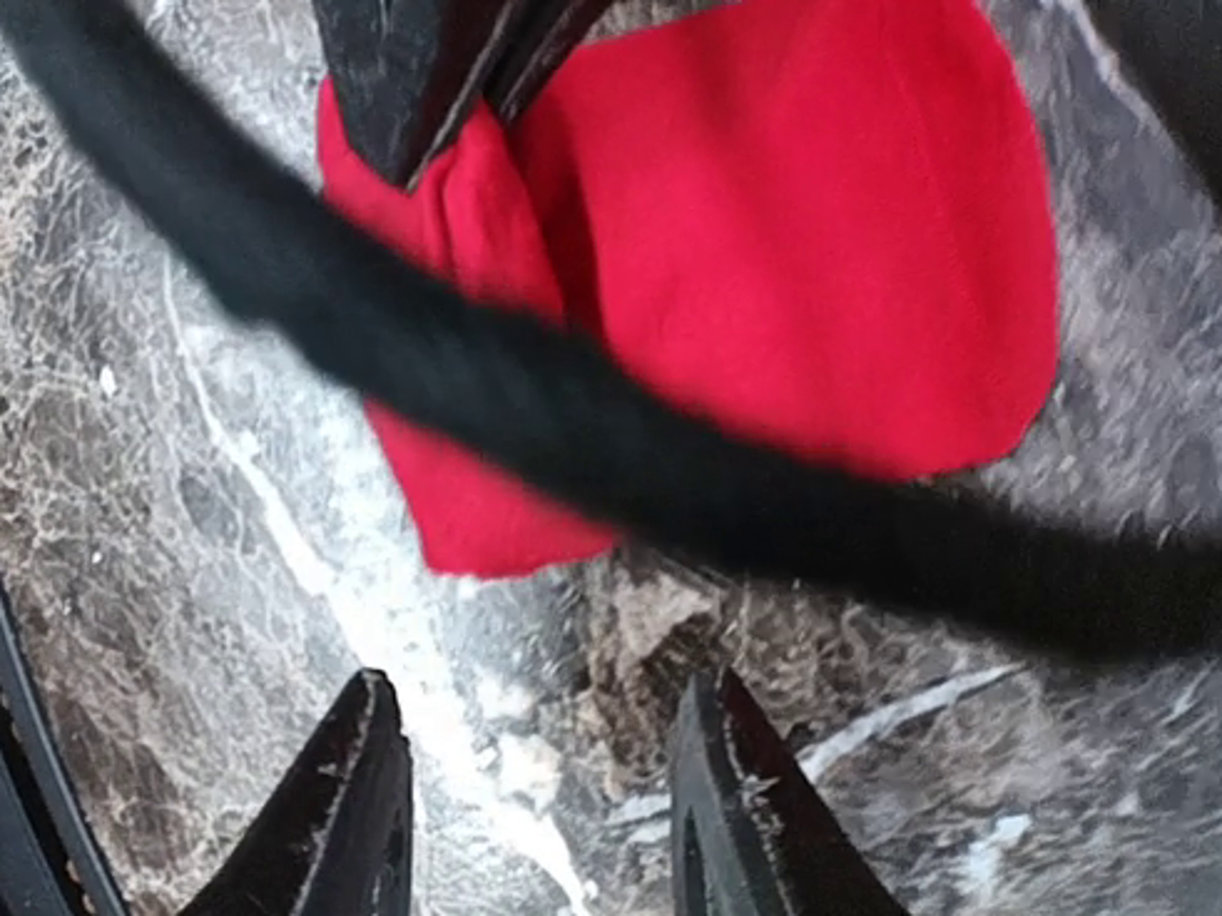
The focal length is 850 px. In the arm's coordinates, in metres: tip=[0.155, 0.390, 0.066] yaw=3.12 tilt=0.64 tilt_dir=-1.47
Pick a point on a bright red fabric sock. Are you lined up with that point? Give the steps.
Bright red fabric sock: at (780, 195)
Where the gripper would land if lowered vertically: (582, 606)
Gap right in the picture: about 0.031 m
Gap up in the picture: about 0.064 m
Picture right, in the arm's axes = (cos(yaw), sin(yaw)) = (cos(3.12), sin(3.12)) = (-1.000, 0.022)
Picture up, in the arm's axes = (-sin(yaw), cos(yaw)) = (-0.022, -1.000)
Move = gap right * picture right + gap up * picture up = 0.031 * (-1.000, 0.022) + 0.064 * (-0.022, -1.000) = (-0.032, -0.063) m
Goal = tip + move = (0.155, 0.390) + (-0.032, -0.063) = (0.123, 0.327) m
Distance to move = sqrt((-0.032)^2 + (-0.063)^2) = 0.071 m
Lined up (within 0.02 m)? 0.071 >= 0.02, so no
